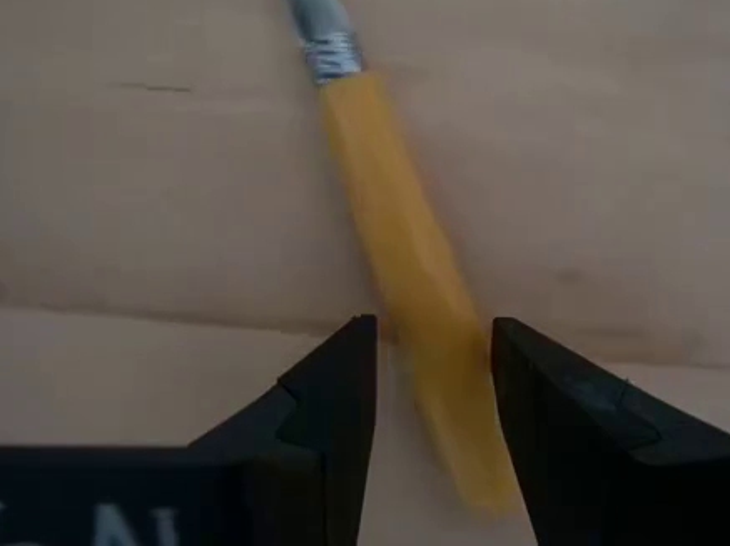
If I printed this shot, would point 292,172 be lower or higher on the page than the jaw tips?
Higher.
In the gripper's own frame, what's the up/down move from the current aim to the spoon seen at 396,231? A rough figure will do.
Up: 21 mm.
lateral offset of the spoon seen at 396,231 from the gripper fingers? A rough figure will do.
Left: 9 mm.
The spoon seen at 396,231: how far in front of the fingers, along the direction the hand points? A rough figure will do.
Approximately 8 mm.
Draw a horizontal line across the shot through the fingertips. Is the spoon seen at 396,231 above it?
Yes.
